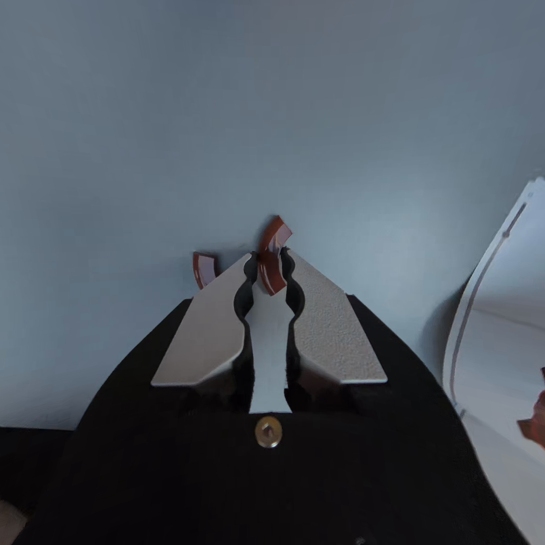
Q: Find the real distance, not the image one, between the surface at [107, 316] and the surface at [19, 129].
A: Roughly 129 millimeters
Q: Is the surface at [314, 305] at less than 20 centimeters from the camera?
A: Yep
